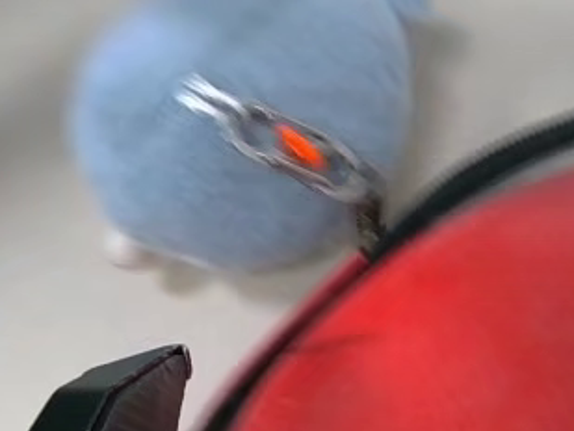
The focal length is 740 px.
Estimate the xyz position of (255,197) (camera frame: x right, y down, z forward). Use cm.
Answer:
(-0.7, -0.4, 17.2)

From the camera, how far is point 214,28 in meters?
0.179

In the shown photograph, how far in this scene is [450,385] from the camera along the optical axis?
12.7 cm

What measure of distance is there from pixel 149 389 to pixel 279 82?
0.333 ft

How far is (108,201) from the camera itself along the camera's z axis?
17.7 cm

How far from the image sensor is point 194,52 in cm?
17.5

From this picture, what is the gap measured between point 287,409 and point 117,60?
0.095 m

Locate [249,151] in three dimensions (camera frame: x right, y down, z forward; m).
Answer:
(-0.008, -0.014, 0.167)

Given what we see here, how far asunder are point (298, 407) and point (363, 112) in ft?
0.252

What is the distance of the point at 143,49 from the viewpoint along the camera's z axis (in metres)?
0.179

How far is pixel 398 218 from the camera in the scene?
0.187 metres

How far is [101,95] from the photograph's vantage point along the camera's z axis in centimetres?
17.8

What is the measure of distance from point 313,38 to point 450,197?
51mm

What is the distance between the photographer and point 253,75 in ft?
0.567

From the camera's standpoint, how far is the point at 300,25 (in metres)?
0.181

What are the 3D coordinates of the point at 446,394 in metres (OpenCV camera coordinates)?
(0.028, 0.032, 0.126)
